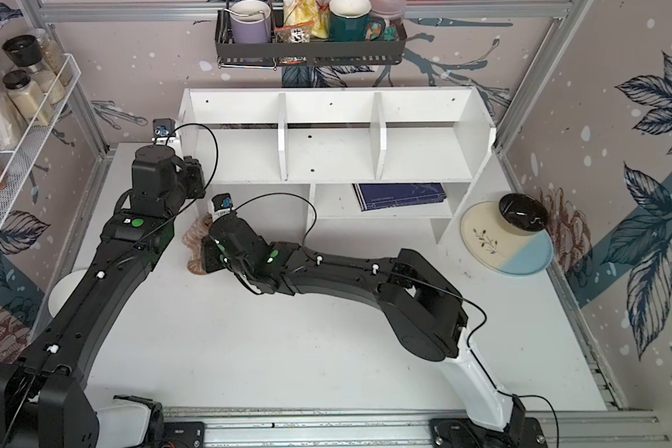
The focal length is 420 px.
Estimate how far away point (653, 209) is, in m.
0.772
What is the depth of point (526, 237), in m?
1.009
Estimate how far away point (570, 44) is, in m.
0.991
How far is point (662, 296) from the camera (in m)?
0.757
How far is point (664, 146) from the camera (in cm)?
74.0
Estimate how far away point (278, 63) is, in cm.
89.4
